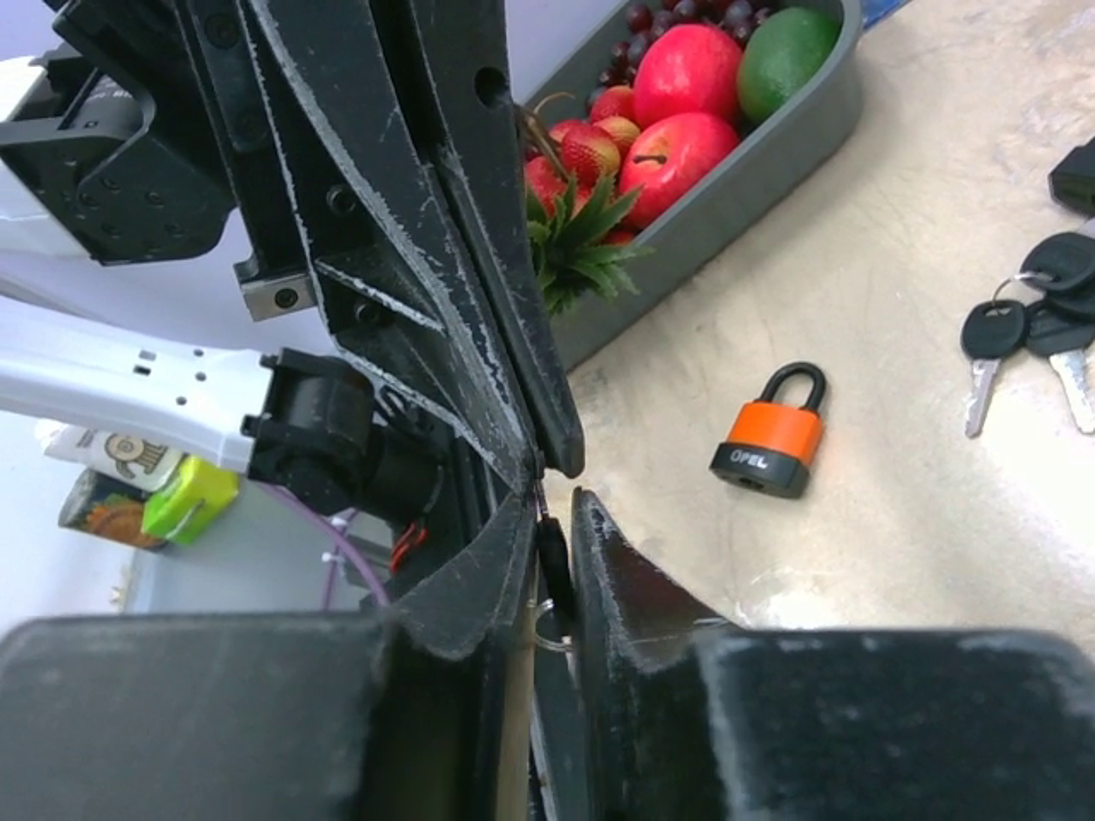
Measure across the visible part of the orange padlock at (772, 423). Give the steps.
Actual span ≈ 4.0 cm
Edges: (740, 413), (818, 439)
Span in pixels = √((818 − 740)² + (439 − 413)²) = 82 px
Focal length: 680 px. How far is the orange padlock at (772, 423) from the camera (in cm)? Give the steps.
Distance = focal length × actual span / span in pixels = 680 × 4.0 / 82 = 33.2 cm
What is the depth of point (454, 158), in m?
0.132
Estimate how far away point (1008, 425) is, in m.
0.281
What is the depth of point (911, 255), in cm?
34.4
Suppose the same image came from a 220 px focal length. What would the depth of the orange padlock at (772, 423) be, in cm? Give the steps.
Distance = focal length × actual span / span in pixels = 220 × 4.0 / 82 = 10.7 cm
